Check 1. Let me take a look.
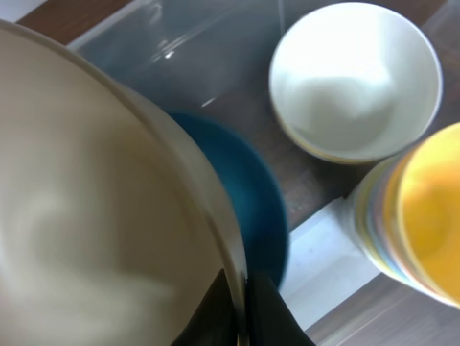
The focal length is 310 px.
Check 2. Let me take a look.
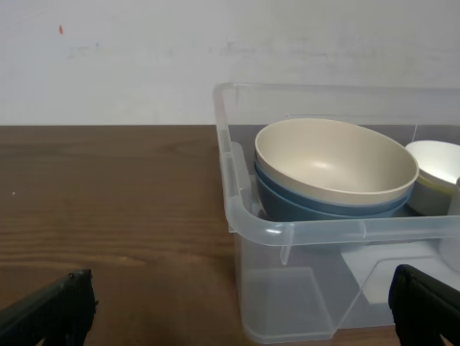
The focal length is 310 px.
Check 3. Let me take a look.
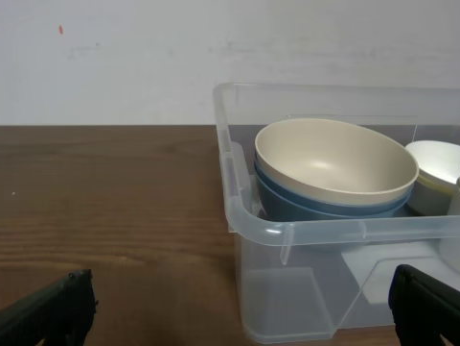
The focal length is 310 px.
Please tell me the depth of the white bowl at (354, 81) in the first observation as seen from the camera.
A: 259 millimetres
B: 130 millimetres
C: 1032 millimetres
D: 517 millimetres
A: 259 millimetres
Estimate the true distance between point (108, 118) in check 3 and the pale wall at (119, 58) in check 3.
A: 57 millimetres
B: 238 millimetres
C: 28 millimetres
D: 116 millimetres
D: 116 millimetres
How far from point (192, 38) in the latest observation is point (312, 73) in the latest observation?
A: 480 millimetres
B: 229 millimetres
B: 229 millimetres
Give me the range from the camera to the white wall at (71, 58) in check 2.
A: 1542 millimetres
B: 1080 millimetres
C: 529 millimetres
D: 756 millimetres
C: 529 millimetres
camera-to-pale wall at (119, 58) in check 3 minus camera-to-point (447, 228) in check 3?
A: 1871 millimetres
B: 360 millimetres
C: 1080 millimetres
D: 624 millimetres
B: 360 millimetres
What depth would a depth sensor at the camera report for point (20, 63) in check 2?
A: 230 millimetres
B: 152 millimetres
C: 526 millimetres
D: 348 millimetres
C: 526 millimetres
